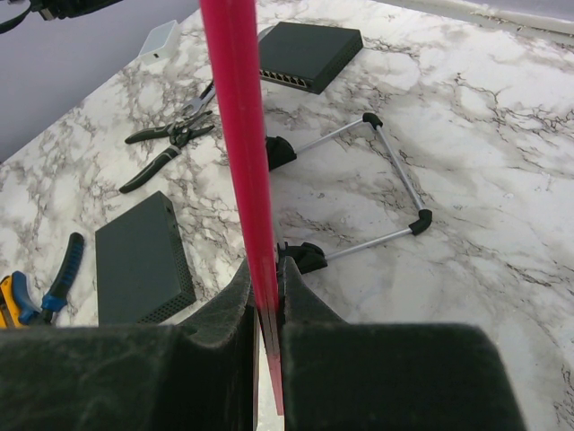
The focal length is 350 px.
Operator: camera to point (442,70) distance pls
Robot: The depth is 39.8 centimeters.
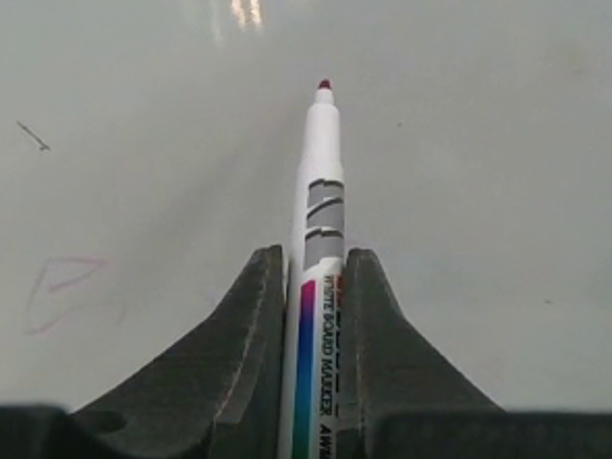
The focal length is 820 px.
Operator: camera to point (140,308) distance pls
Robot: The depth is 26.0 centimeters.
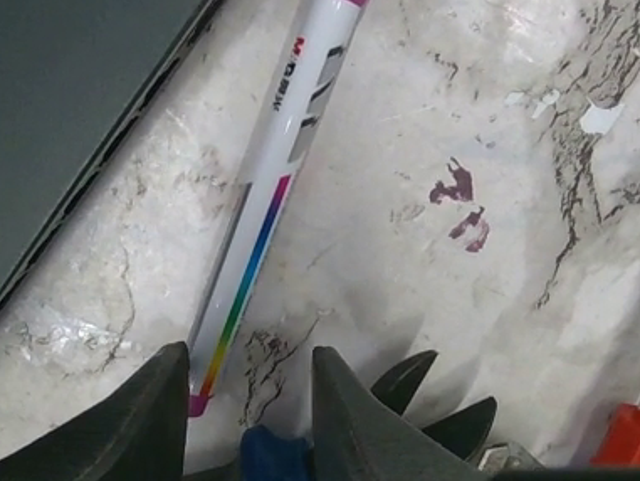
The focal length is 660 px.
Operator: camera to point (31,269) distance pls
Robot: The depth is 15.4 centimeters.
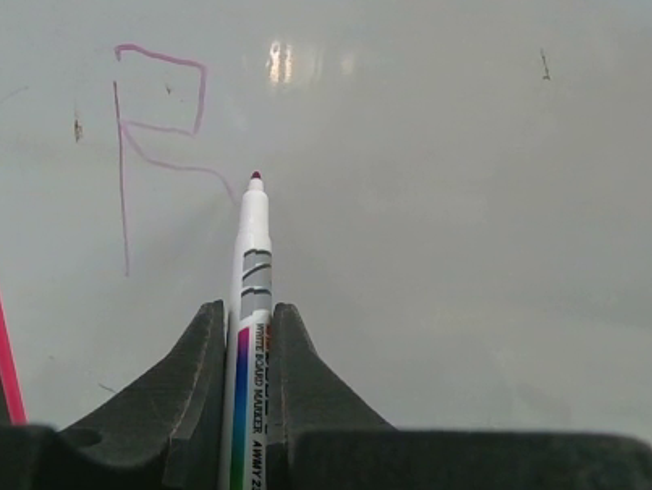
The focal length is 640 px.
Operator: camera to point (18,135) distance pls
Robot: The depth is 19.2 centimeters.
